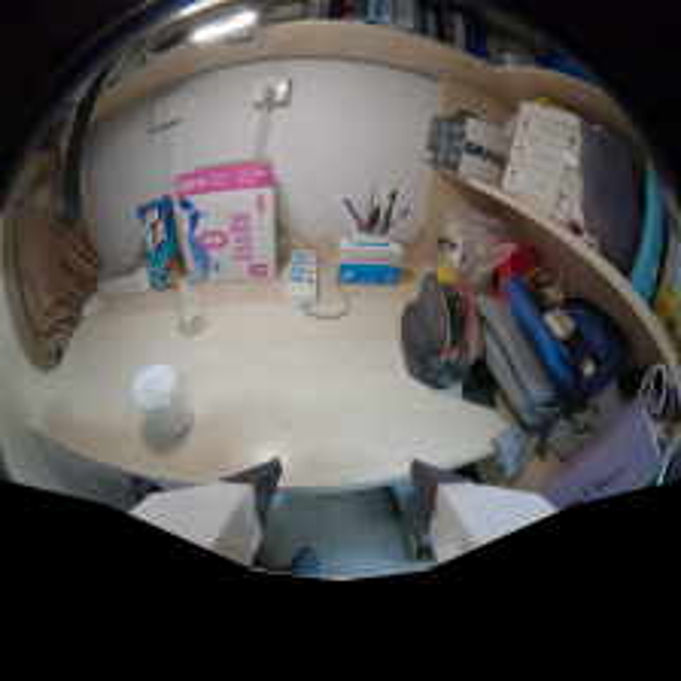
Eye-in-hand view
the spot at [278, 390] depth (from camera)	15.2 in.
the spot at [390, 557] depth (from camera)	29.2 in.
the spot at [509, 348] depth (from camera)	13.6 in.
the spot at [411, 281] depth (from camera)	26.1 in.
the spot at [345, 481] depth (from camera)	11.6 in.
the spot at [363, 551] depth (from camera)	30.0 in.
